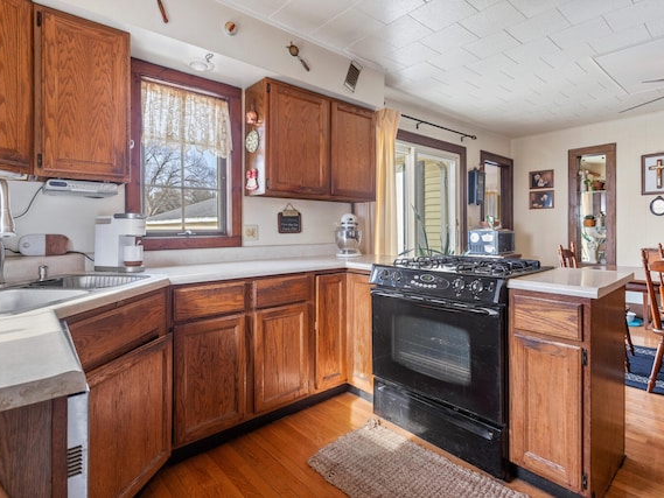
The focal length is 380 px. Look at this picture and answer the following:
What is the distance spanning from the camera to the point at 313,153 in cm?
269

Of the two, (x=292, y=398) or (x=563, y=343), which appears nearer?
(x=563, y=343)

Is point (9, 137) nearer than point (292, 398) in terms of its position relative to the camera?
Yes

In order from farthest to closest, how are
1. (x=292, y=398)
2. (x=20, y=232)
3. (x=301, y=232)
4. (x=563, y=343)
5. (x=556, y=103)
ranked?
(x=556, y=103) > (x=301, y=232) > (x=292, y=398) > (x=20, y=232) > (x=563, y=343)

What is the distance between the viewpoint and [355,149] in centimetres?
296

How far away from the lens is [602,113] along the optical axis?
4296 millimetres

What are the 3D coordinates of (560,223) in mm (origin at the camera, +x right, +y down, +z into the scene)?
(3084, -346, 5074)

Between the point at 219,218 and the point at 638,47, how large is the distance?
3.23m

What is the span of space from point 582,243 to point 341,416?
442 cm

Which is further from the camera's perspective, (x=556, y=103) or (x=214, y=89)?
(x=556, y=103)

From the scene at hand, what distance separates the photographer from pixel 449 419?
73.7 inches

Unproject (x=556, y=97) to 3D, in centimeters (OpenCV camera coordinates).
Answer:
(224, -152, 377)

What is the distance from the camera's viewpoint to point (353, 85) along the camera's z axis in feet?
9.32

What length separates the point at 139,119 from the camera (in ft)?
7.36

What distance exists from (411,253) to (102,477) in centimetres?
312

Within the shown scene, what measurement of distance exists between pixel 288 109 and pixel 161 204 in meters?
1.03

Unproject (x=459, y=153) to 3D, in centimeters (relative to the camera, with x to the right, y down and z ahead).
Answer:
(151, -113, 447)

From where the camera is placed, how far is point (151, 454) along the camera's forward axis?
5.27ft

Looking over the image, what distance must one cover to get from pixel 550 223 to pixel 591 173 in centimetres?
115

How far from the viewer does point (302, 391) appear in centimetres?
231

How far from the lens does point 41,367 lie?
564 millimetres

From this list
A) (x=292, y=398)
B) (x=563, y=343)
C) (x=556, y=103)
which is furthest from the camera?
(x=556, y=103)

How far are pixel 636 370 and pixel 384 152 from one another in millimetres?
2588
